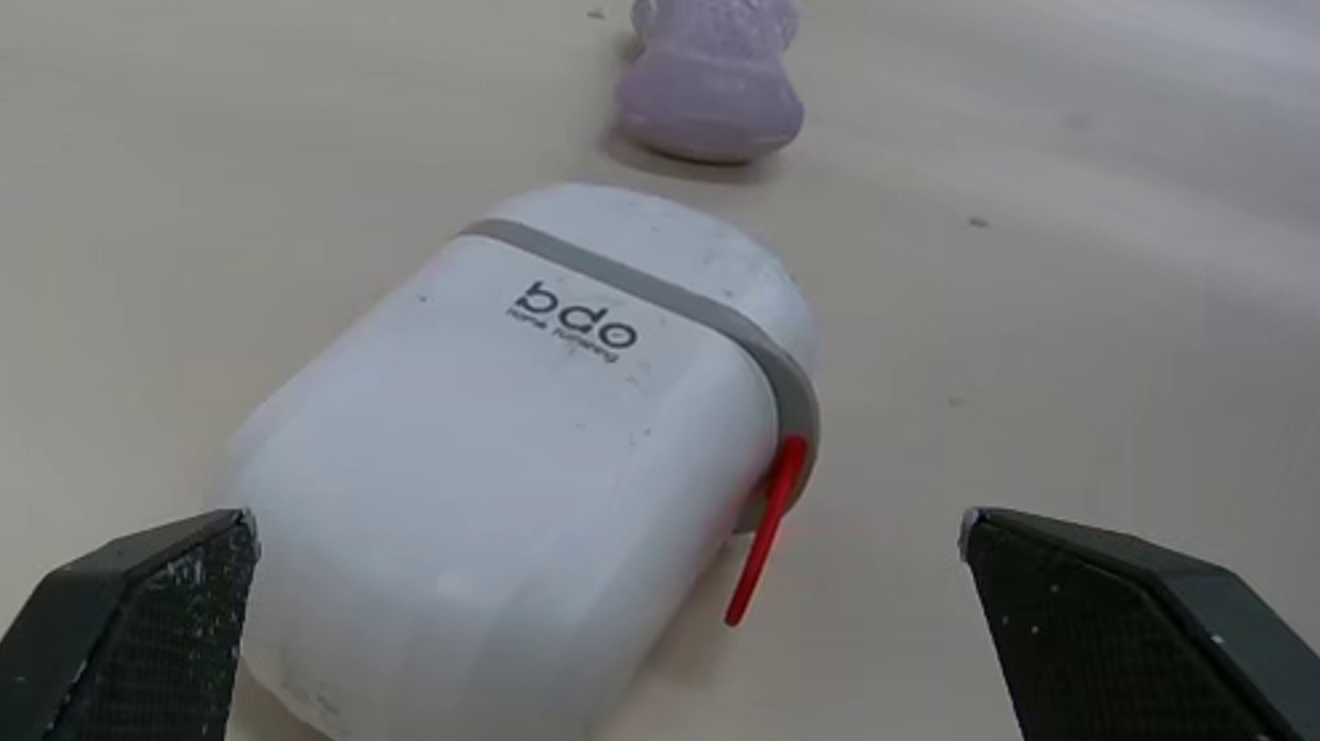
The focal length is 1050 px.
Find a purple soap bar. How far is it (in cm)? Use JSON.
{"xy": [710, 94], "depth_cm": 24.7}
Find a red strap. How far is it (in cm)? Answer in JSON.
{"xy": [793, 454], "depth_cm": 14.8}
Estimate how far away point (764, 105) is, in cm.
24.6
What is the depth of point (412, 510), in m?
0.117
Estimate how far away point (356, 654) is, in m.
0.114
